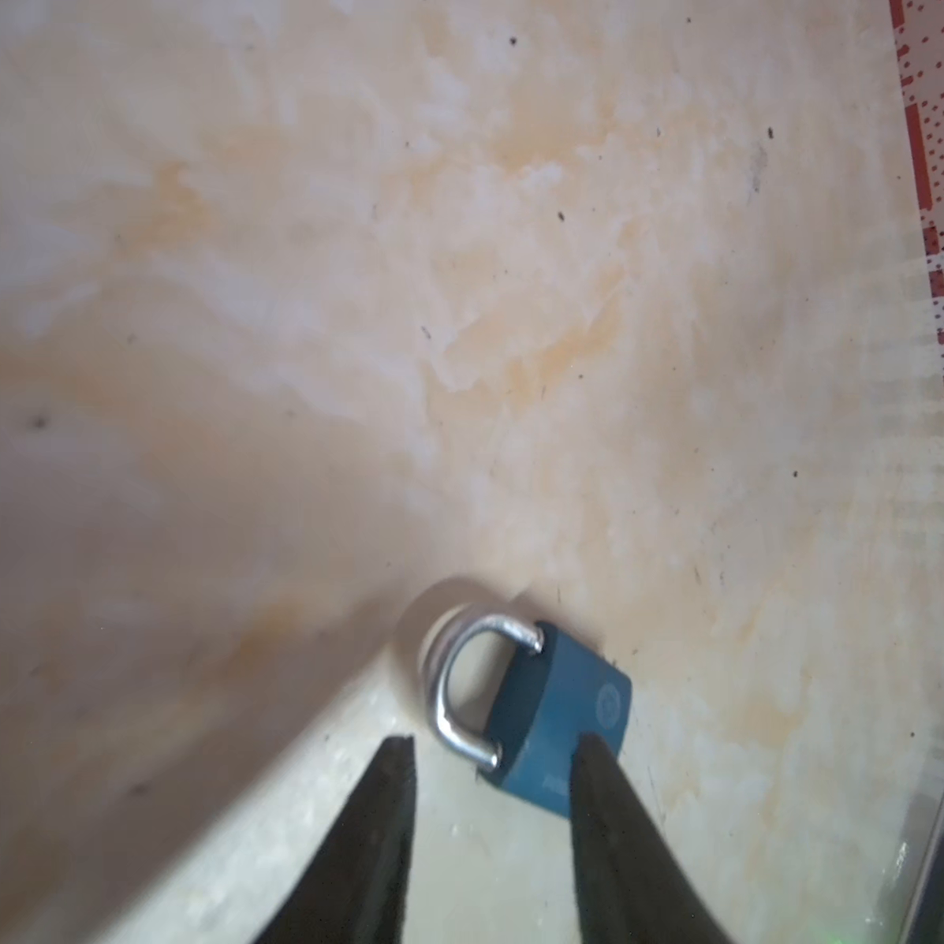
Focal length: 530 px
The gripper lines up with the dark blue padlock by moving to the right.
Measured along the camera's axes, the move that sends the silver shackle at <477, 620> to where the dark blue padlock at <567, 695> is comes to 0.02 metres to the right, 0.02 metres down and 0.00 metres forward.
